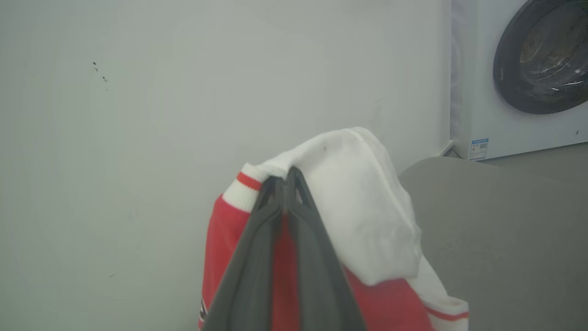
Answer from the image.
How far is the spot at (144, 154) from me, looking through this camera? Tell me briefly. The range from the camera to the spot at (144, 154) is 432mm.
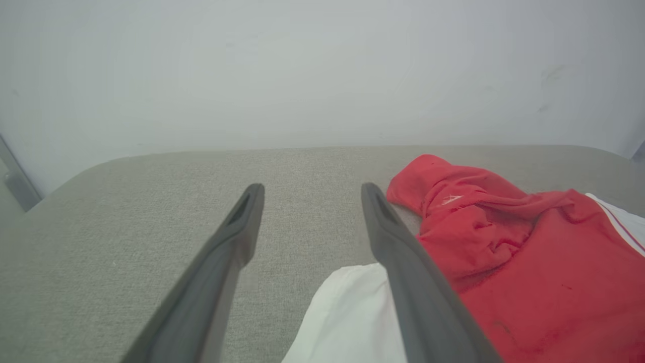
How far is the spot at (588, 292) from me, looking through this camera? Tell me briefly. The range from the camera to the spot at (588, 292) is 195mm.
